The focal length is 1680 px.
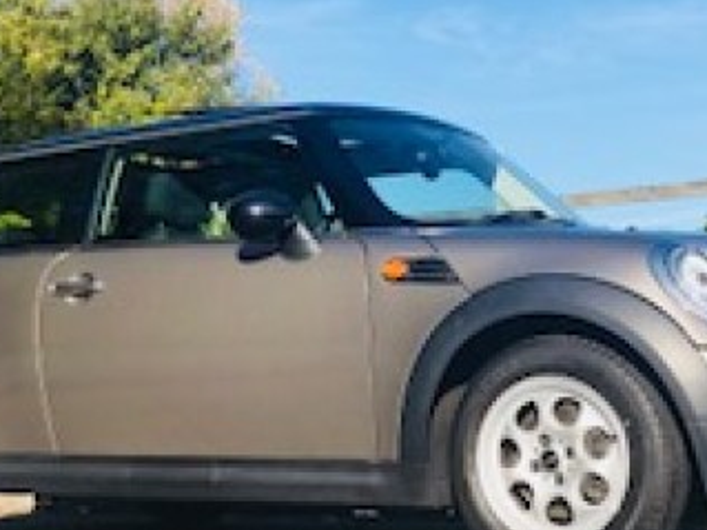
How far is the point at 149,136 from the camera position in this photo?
619cm

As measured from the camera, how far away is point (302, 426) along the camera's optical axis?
538 centimetres

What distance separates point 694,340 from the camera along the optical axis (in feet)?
15.7

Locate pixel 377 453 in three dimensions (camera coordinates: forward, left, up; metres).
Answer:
(5.26, -0.08, -0.59)

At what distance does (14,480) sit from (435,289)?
1.88m

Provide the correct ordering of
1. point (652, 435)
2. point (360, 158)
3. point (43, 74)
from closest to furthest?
point (652, 435) < point (360, 158) < point (43, 74)

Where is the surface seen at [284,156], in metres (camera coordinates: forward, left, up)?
(5.77, 0.24, 0.37)

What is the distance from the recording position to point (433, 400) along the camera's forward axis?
17.0 ft

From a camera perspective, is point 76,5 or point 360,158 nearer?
point 360,158

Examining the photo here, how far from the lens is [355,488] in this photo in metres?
5.26

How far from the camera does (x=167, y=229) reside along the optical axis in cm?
596

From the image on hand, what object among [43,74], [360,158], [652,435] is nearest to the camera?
[652,435]

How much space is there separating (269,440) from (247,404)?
139 mm

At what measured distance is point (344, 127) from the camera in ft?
19.1

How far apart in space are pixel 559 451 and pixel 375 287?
2.56 ft

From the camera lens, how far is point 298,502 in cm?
533

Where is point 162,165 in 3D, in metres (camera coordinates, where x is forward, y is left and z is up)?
(6.10, 0.69, 0.36)

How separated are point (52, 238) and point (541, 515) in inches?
87.9

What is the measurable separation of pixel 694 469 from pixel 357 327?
113 centimetres

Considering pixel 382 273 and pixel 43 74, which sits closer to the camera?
pixel 382 273

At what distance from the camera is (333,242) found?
5.43 meters

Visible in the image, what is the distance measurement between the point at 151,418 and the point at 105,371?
0.27 metres
